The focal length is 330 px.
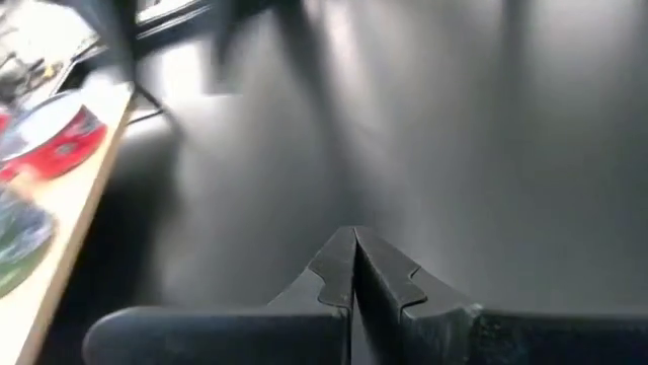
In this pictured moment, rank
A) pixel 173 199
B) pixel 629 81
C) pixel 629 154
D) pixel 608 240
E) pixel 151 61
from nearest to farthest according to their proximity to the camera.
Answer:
pixel 608 240
pixel 629 154
pixel 629 81
pixel 173 199
pixel 151 61

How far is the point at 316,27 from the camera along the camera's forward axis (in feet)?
1.325

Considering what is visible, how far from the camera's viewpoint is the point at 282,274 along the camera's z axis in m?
0.224

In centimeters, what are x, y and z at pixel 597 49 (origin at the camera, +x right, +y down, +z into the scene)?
(21.7, -10.9, 26.0)

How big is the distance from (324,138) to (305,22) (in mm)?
214

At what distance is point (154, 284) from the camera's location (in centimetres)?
25.0

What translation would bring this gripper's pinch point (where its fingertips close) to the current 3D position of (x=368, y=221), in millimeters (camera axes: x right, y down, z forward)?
(19, 6, 119)

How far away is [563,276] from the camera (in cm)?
17.6

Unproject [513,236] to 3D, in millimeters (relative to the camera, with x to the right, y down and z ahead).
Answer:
(112, 31, 195)

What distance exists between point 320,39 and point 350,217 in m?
0.247

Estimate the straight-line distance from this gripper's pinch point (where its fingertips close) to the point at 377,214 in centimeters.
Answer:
12.3

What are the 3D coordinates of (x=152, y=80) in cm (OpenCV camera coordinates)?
(-23.9, -14.4, 44.8)

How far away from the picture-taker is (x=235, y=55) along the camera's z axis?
0.423 meters

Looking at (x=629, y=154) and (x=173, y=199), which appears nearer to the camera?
(x=629, y=154)

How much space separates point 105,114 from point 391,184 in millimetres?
305

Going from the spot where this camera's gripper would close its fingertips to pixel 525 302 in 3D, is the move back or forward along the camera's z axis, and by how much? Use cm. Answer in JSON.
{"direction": "forward", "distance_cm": 6.4}

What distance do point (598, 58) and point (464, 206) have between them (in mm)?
171

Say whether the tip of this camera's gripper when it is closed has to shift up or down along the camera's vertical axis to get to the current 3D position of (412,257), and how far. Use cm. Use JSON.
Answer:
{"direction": "down", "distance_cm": 2.6}

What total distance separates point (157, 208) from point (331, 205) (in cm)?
16.7

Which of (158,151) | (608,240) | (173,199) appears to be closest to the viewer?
(608,240)

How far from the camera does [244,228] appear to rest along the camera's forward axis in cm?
25.6

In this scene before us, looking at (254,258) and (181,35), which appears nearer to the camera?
(254,258)

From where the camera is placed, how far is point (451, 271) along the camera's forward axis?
7.64 inches

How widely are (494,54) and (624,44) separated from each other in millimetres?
91

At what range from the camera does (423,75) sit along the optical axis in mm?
298

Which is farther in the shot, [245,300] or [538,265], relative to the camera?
[245,300]

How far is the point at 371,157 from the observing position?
261 millimetres
